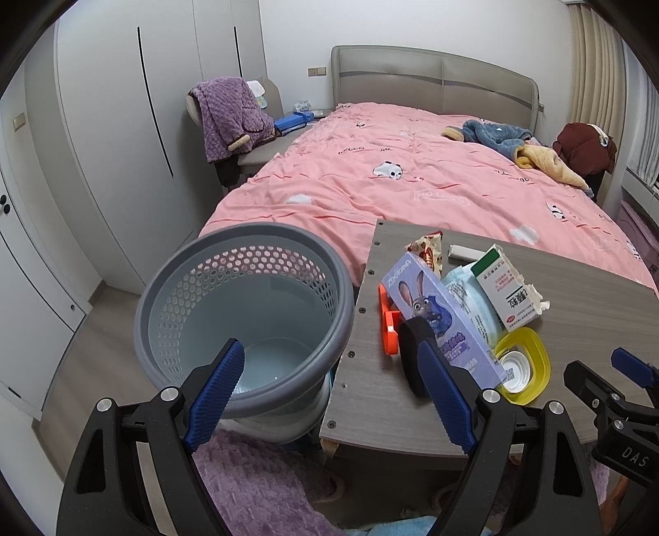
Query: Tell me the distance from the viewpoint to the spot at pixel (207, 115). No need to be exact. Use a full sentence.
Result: The image puts the spot at pixel (207, 115) at a depth of 37 in.
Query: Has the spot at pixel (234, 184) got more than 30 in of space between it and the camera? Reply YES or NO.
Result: YES
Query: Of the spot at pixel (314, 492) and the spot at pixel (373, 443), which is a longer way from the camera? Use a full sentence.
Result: Of the pair the spot at pixel (314, 492) and the spot at pixel (373, 443), the one farther out is the spot at pixel (314, 492).
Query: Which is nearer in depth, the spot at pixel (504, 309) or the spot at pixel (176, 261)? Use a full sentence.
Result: Between the spot at pixel (176, 261) and the spot at pixel (504, 309), the nearer to the camera turns out to be the spot at pixel (504, 309).
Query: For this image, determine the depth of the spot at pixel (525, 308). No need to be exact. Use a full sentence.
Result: The depth at the spot at pixel (525, 308) is 7 in.
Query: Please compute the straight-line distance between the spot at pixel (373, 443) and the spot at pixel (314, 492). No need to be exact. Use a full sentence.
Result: The segment joining the spot at pixel (373, 443) and the spot at pixel (314, 492) has a length of 16 in.
